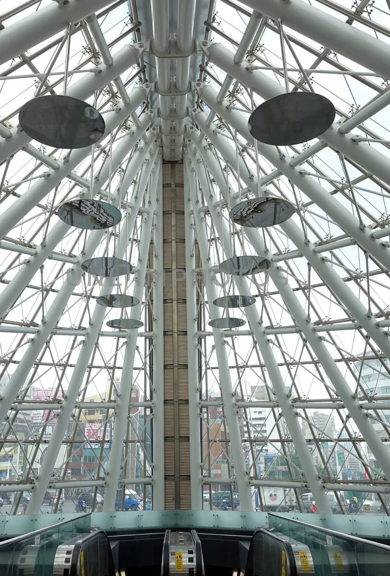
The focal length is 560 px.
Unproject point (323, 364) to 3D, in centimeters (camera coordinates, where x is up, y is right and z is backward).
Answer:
(-364, 611, -2697)

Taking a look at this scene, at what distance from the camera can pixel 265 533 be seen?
52.4ft

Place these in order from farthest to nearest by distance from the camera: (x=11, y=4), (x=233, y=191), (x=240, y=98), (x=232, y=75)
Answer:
(x=233, y=191)
(x=240, y=98)
(x=232, y=75)
(x=11, y=4)

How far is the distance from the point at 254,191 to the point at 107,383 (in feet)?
56.0

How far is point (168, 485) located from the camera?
35.9m

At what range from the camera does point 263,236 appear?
1152 inches

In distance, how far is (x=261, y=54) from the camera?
2173cm

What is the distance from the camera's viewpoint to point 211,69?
85.6 ft

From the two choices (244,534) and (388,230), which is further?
(244,534)

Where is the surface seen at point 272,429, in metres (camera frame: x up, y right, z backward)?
(-8.71, 4.76, -34.87)

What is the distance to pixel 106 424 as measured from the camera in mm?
35939

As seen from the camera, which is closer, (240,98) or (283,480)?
(240,98)

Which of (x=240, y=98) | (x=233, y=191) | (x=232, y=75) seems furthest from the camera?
(x=233, y=191)

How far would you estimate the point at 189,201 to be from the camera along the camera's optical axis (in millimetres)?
37510

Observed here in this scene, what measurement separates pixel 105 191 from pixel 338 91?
1452cm

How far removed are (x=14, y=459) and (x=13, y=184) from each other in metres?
18.5

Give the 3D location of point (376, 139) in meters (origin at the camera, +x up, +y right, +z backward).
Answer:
(4.59, 5.60, -17.34)

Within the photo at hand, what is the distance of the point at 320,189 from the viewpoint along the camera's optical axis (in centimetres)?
2146

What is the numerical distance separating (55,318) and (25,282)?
3.39 m

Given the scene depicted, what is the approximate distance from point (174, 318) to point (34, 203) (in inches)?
721

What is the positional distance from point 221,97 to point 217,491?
26.0 m

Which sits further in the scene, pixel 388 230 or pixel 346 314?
pixel 346 314

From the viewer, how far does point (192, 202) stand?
3618 centimetres
